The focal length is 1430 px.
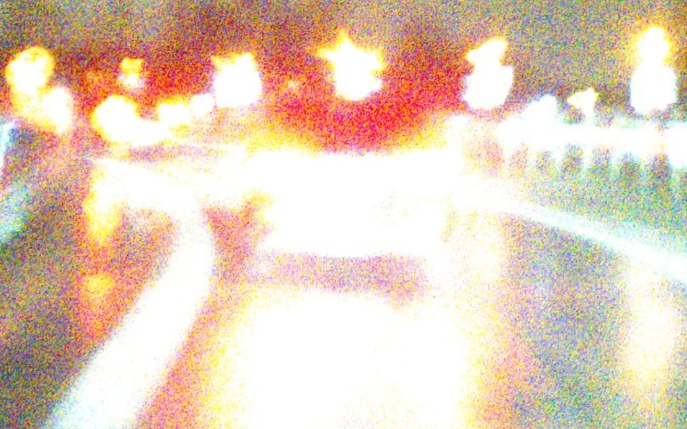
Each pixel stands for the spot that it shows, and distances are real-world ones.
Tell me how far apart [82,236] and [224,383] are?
28.2 feet

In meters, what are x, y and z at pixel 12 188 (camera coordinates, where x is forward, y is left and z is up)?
(13.43, 2.93, 0.24)

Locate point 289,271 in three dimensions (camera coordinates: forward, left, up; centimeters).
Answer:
(1090, 39, -40)

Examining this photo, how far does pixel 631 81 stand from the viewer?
2413 centimetres

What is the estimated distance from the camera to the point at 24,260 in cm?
1387

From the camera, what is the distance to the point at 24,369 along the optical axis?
29.4 feet

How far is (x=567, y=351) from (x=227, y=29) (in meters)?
37.6

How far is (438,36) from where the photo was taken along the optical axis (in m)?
31.9

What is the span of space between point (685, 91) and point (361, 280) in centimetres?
1435

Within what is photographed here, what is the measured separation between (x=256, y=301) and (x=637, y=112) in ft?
47.3

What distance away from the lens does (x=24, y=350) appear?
9616 mm

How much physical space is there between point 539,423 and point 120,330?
155 inches

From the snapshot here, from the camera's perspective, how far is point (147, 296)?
486 inches

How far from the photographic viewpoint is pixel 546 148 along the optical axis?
28.1 m

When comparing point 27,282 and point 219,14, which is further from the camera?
point 219,14

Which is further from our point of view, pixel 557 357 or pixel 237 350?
pixel 237 350

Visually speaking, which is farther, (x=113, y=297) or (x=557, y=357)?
(x=113, y=297)

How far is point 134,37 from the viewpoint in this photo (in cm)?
5287

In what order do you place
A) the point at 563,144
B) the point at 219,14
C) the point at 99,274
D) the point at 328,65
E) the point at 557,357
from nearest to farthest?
the point at 557,357 < the point at 99,274 < the point at 563,144 < the point at 328,65 < the point at 219,14

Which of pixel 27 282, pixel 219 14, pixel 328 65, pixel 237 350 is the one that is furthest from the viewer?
pixel 219 14

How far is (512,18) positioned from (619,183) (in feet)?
24.9

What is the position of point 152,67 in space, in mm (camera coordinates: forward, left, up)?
(53177, 6847, 5104)

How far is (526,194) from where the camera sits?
31846 millimetres
